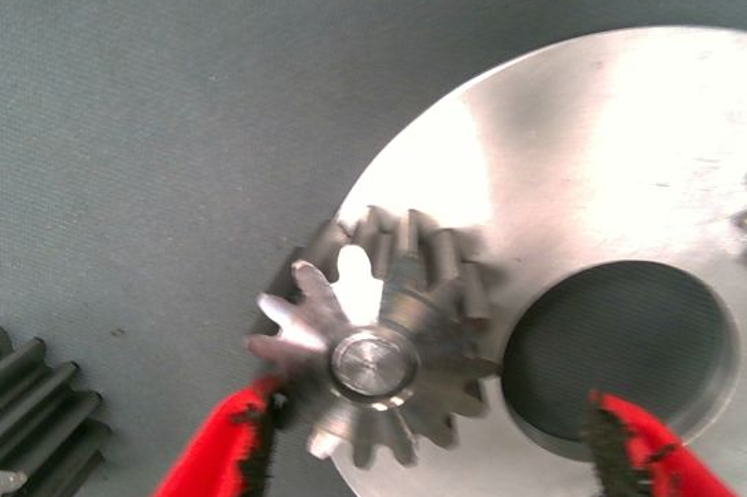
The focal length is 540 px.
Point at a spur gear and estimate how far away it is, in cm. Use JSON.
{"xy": [375, 352], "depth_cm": 8.6}
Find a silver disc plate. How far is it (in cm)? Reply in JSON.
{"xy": [613, 146], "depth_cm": 9.5}
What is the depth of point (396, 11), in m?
0.10
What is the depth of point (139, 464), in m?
0.15
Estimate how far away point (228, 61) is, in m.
0.11
